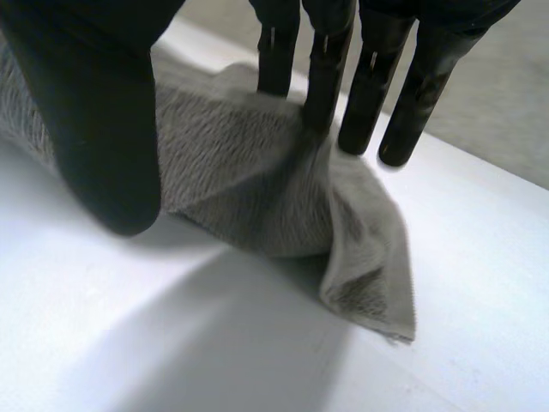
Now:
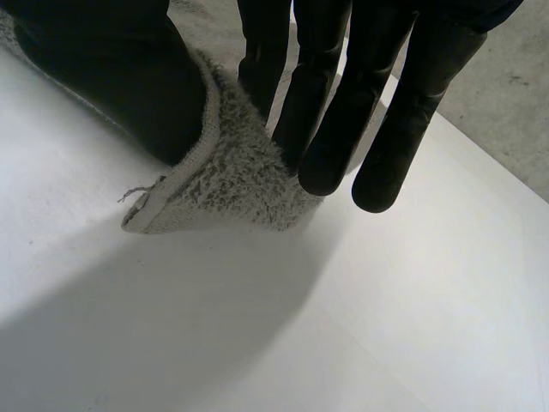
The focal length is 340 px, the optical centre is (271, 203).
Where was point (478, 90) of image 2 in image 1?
[537, 139]
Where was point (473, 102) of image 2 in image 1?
[535, 151]
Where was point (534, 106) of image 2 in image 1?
out of view
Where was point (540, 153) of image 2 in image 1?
out of view
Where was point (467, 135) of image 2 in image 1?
[536, 183]
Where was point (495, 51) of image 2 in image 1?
[546, 102]
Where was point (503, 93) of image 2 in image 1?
out of view
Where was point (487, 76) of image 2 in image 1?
[544, 125]
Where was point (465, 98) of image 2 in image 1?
[525, 149]
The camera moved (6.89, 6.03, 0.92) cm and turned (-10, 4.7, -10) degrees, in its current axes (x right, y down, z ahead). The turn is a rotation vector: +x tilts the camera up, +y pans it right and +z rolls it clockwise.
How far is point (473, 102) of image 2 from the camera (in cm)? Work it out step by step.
Match in image 1: (535, 151)
Lens distortion: small
With the camera's turn undone = (535, 151) rotated by (10, -4.7, 10) degrees = (510, 137)
Shift in x = 510 − 473 = 37 px
Pixels from centre = 510 − 271 = 239 px
Depth = (focal length × move right − pixels from centre × move ahead) / shift = (340 × 6.89 − 239 × 0.92) / 37 = (2342.6 − 219.88) / 37 = 2122.72 / 37 = 57.4 cm
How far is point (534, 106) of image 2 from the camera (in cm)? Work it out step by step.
Match in image 1: out of view, so can't triangulate
Estimated depth ≈ 52.9 cm
